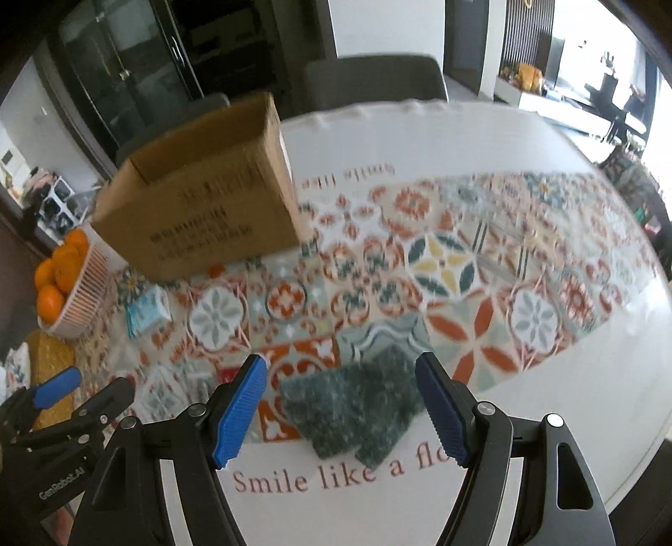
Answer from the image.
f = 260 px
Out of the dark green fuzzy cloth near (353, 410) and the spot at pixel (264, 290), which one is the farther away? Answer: the spot at pixel (264, 290)
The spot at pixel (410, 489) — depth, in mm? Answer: 184 millimeters
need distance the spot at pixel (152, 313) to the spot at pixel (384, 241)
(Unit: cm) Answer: 31 centimeters
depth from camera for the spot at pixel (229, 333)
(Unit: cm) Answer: 28 centimeters
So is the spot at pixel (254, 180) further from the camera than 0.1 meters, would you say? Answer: yes
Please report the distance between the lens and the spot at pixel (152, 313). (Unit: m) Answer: 0.27 meters
